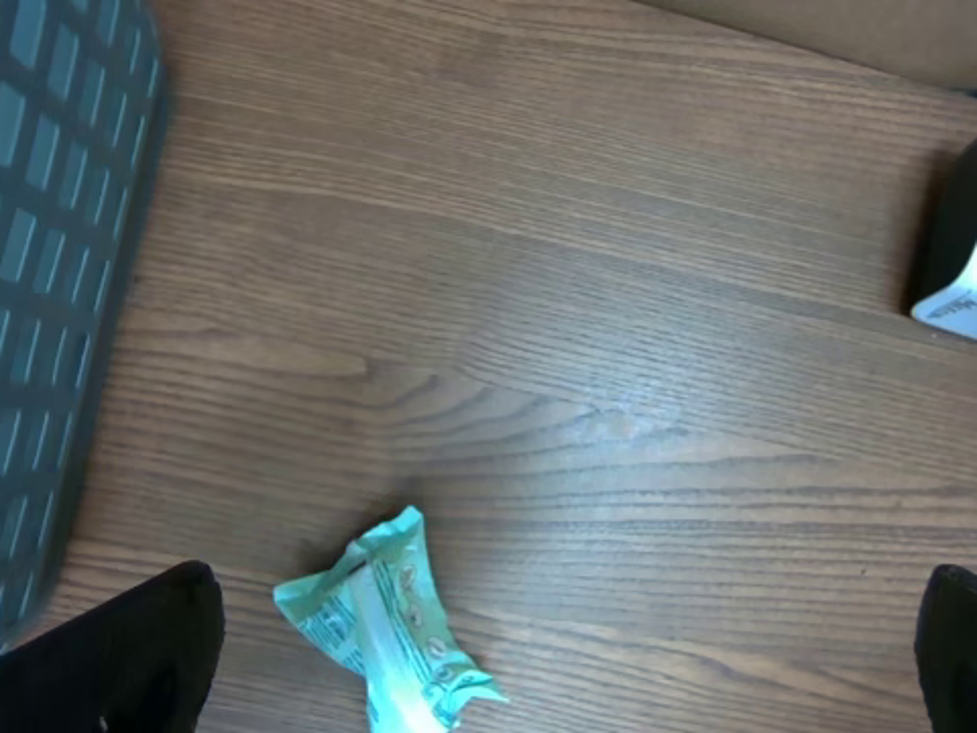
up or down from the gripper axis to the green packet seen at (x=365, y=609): down
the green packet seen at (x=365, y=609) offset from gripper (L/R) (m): left 0.09
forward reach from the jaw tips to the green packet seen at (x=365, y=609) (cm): 16
